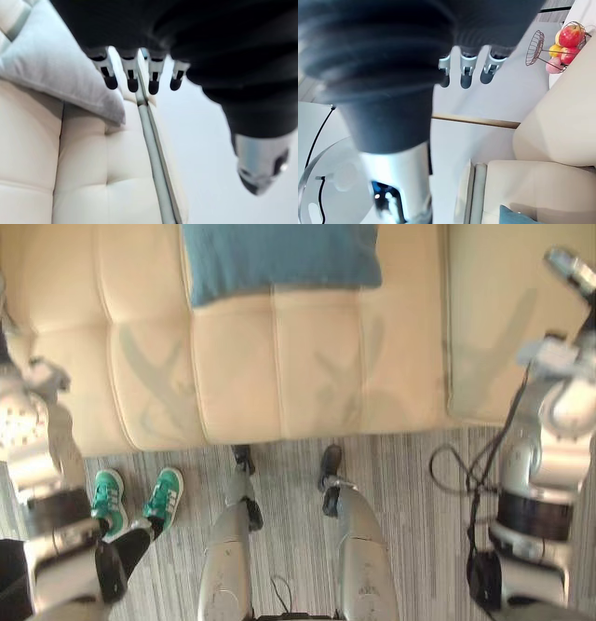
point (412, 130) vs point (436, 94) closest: point (412, 130)
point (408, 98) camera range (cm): 6.4
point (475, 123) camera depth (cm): 96.8
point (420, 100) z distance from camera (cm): 6.9
